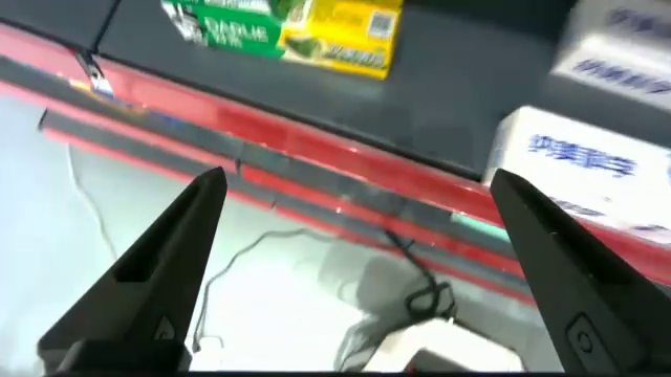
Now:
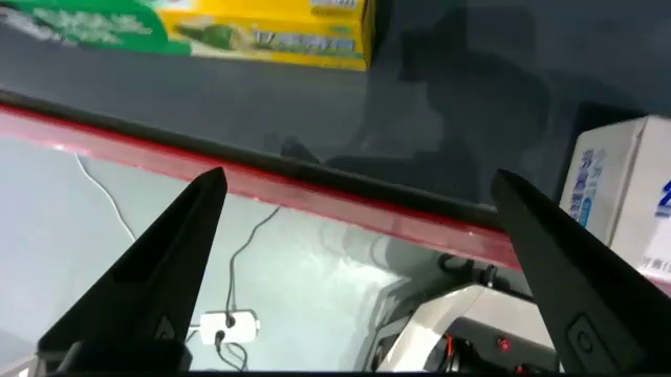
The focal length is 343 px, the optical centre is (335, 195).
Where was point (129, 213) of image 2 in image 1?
[113, 226]
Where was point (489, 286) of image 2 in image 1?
[450, 321]
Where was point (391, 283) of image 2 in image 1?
[359, 321]
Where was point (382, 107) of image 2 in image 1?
[392, 100]
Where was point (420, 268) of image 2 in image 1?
[389, 308]
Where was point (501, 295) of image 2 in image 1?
[461, 331]
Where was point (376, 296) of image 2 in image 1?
[344, 334]
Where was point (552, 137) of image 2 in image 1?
[485, 126]
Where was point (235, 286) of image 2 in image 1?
[206, 312]
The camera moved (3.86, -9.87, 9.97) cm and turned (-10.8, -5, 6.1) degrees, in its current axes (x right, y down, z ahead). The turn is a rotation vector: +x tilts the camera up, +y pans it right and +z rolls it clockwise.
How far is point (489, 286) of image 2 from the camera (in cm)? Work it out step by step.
Same point in image 1: (450, 321)
Lens distortion: small
With the camera's turn undone = (450, 321) rotated by (10.8, 5, -6.1) degrees = (487, 241)
Disparity in y = 241 - 286 = -45 px
Pixels from centre = 241 - 195 = 46 px
Depth = (focal length * move down - pixels from centre * move ahead) / disparity = (343 * (-9.87) - 46 * 9.97) / (-45) = (-3385.41 - 458.62) / (-45) = -3844.03 / (-45) = 85.4 cm
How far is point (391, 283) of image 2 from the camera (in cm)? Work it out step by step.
Same point in image 1: (359, 321)
Lens distortion: small
With the camera's turn undone = (359, 321) rotated by (10.8, 5, -6.1) degrees = (397, 248)
Disparity in y = 248 - 283 = -35 px
Pixels from centre = 248 - 195 = 53 px
Depth = (focal length * move down - pixels from centre * move ahead) / disparity = (343 * (-9.87) - 53 * 9.97) / (-35) = (-3385.41 - 528.41) / (-35) = -3913.82 / (-35) = 111.8 cm
